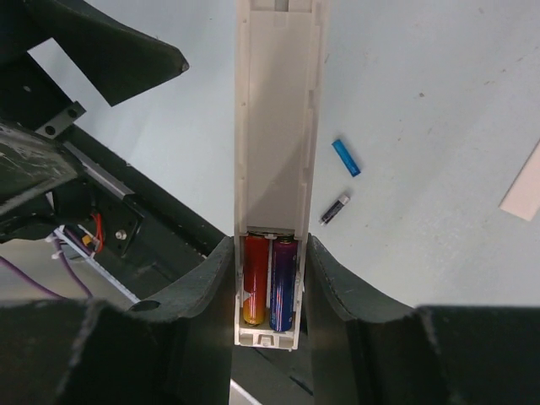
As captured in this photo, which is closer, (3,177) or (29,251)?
(3,177)

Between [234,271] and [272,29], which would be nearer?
[272,29]

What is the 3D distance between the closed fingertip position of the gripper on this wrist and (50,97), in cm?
18.7

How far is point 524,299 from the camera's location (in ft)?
1.034

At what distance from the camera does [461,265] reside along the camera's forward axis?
1.085 feet

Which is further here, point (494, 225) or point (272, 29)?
point (494, 225)

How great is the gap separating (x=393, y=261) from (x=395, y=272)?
13mm

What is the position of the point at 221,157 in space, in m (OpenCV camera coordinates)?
(-0.065, -0.058, 0.409)

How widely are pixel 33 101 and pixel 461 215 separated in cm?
36.9

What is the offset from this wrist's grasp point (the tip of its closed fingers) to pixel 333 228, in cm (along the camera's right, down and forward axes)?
(6.9, 1.0, 22.2)

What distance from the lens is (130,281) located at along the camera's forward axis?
1.551 ft

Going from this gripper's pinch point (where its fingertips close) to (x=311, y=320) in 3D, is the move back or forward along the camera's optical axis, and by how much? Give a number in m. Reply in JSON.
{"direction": "back", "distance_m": 0.034}

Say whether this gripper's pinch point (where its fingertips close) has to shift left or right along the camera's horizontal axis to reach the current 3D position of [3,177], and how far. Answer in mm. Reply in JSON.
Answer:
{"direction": "left", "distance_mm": 113}

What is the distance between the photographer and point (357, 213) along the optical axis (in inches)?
14.20

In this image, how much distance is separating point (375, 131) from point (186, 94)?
0.236 m

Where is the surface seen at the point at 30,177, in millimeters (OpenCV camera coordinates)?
(-101, -11, 136)

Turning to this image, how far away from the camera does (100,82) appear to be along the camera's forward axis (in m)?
0.216

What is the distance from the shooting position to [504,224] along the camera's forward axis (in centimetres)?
31.4

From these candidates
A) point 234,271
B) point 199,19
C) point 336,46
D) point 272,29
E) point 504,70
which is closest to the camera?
point 272,29

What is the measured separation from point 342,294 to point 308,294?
43 millimetres

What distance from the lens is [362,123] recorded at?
34.8 cm

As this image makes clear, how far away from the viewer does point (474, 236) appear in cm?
32.4

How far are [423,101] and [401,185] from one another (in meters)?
0.085

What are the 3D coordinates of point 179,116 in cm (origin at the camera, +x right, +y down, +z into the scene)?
(-12.1, -11.4, 42.2)

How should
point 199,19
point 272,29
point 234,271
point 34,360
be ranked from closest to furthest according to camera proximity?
point 34,360, point 272,29, point 234,271, point 199,19

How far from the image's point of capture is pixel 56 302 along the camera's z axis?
0.035 meters
